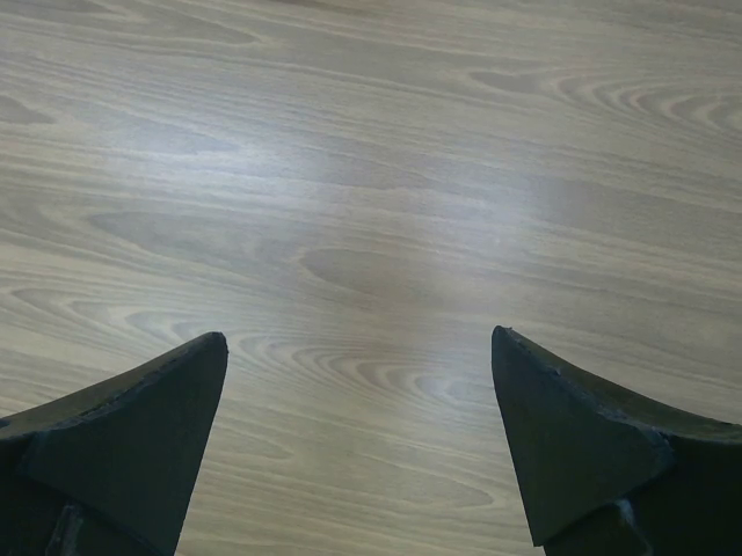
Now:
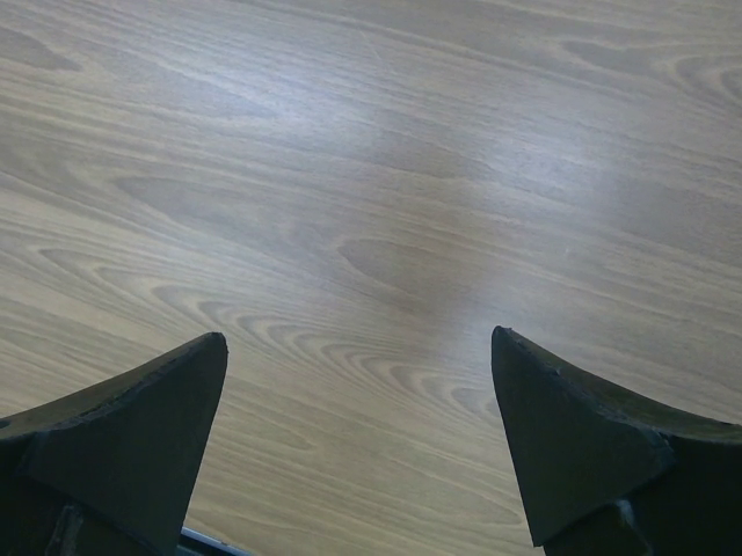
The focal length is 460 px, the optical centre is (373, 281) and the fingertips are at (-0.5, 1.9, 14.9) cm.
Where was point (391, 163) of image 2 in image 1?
[339, 181]
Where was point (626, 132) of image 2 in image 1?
[529, 139]
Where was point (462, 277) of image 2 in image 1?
[411, 274]
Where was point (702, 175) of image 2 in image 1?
[593, 168]
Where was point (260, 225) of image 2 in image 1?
[227, 246]
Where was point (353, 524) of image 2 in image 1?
[334, 529]
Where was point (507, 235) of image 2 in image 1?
[445, 233]
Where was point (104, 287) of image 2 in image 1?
[78, 321]
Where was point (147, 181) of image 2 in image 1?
[119, 216]
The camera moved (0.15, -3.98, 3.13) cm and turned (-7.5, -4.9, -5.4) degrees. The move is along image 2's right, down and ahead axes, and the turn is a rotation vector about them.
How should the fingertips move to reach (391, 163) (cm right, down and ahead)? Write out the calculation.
Same point in image 1: (339, 181)
Lens distortion: small
Corrected for the turn = (339, 181) rotated by (7.5, 4.9, 5.4) degrees = (391, 115)
Shift in y = 115 − 163 = -48 px
Pixels from centre = 115 − 281 = -166 px
Depth = (focal length × move down − pixels from centre × move ahead) ÷ shift = (460 × (-3.98) − (-166) × 3.13) ÷ (-48) = (-1830.8 − (-519.58)) ÷ (-48) = -1311.22 ÷ (-48) = 27.3 cm
Right of the camera = (x − centre x) × depth ÷ focal length = (391 − 373) × 27.3 ÷ 460 = 1.1 cm
Down from the camera = (y − centre y) × depth ÷ focal length = (163 − 281) × 27.3 ÷ 460 = -7.0 cm
Offset = (right, down, depth) − fingertips = (1.1, -7.0, 27.3) − (-0.5, 1.9, 14.9) = (1.6, -8.9, 12.4) cm
Would the fingertips close on that exact spot? no
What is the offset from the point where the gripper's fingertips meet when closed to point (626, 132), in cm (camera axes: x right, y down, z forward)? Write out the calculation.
Same point in image 1: (529, 139)
Lens distortion: small
Corrected for the turn = (529, 139) rotated by (7.5, 4.9, 5.4) degrees = (600, 82)
Shift in y = 82 − 132 = -50 px
Pixels from centre = 82 − 281 = -199 px
Depth = (focal length × move down − pixels from centre × move ahead) ÷ shift = (460 × (-3.98) − (-199) × 3.13) ÷ (-50) = (-1830.8 − (-622.87)) ÷ (-50) = -1207.93 ÷ (-50) = 24.2 cm
Right of the camera ≈ 13.5 cm
Down from the camera ≈ -7.9 cm
Offset = (right, down, depth) − fingertips = (13.5, -7.9, 24.2) − (-0.5, 1.9, 14.9) = (14.0, -9.8, 9.3) cm
Would the fingertips close on that exact spot? no
